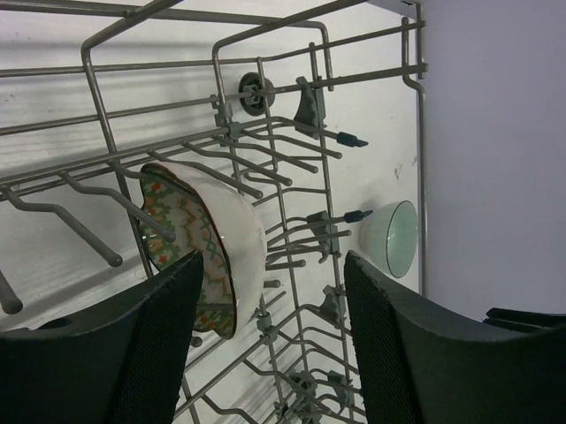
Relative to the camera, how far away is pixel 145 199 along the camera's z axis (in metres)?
0.20

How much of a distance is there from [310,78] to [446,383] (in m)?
0.39

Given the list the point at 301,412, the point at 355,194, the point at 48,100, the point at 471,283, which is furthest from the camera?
the point at 471,283

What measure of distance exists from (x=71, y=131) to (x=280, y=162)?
0.656 feet

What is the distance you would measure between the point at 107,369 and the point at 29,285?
17.8 centimetres

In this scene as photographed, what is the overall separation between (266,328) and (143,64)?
0.23 m

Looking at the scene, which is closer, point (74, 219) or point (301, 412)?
point (74, 219)

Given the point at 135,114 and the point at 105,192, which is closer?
the point at 105,192

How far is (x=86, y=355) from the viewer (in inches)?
2.43

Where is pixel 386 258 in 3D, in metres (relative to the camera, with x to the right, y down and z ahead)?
(0.134, 0.060, 0.476)

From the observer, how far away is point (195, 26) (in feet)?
0.89

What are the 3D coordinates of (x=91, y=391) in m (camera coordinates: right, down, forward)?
(-0.037, 0.033, 0.064)

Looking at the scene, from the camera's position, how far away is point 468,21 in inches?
23.77

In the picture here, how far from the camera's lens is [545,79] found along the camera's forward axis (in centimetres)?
56.2

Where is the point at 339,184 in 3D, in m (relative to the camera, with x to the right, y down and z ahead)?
(0.068, -0.041, 0.464)

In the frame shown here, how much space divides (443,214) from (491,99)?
236 mm

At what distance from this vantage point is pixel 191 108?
0.28 metres

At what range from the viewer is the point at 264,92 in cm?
28.0

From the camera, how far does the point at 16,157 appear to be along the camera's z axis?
19.3 cm

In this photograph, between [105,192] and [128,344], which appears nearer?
[128,344]

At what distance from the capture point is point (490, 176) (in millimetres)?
649

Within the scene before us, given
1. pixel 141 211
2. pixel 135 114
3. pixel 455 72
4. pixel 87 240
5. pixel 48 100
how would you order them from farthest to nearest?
pixel 455 72
pixel 135 114
pixel 48 100
pixel 141 211
pixel 87 240

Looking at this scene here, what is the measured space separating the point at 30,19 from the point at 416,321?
9.69 inches
